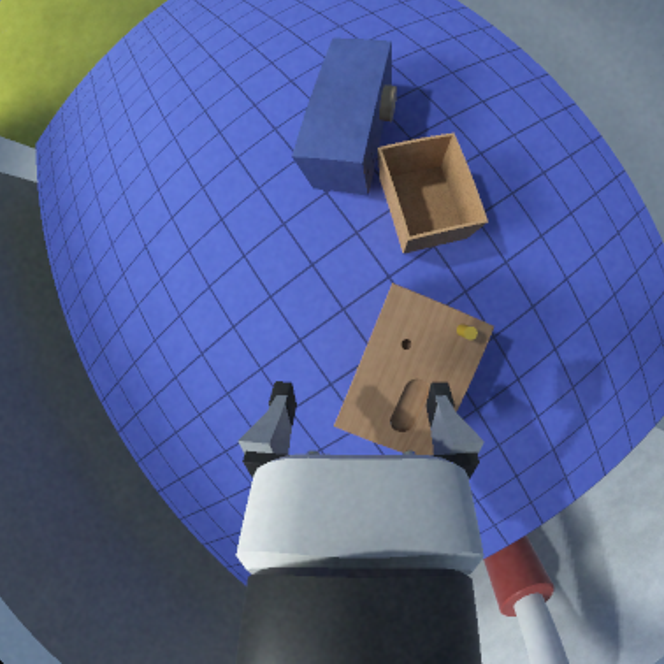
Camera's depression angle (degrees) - 79°
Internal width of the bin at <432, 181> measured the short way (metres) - 0.06 metres
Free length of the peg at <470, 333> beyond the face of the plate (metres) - 0.02 metres
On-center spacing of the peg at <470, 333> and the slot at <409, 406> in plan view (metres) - 0.07 metres
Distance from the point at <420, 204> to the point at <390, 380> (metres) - 0.17 metres
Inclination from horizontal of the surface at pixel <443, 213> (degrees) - 0°
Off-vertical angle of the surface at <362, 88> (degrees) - 90°
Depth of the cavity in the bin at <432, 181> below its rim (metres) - 0.06 metres
